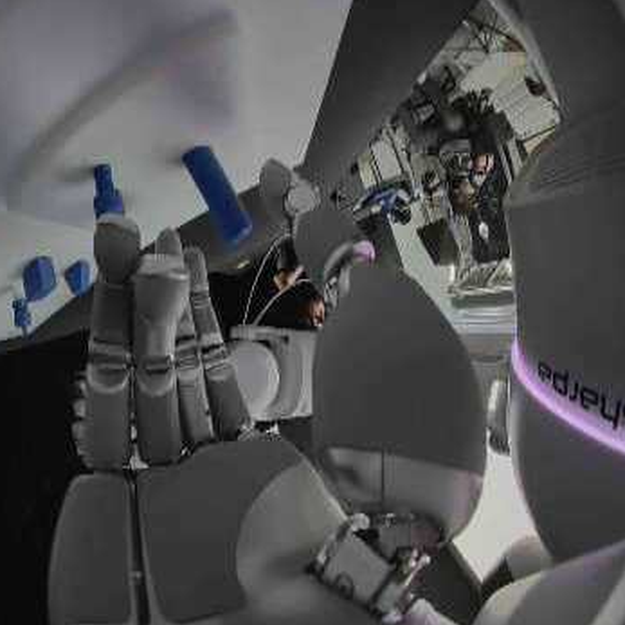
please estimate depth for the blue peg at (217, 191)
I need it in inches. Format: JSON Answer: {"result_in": 4.0}
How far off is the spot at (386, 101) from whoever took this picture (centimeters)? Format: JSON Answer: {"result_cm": 17.3}
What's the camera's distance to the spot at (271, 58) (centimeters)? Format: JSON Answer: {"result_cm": 7.9}
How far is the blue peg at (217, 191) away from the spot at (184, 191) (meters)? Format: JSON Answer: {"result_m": 0.062}
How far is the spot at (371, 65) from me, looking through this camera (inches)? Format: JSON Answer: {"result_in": 4.7}
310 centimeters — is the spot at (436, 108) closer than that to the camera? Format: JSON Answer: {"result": true}
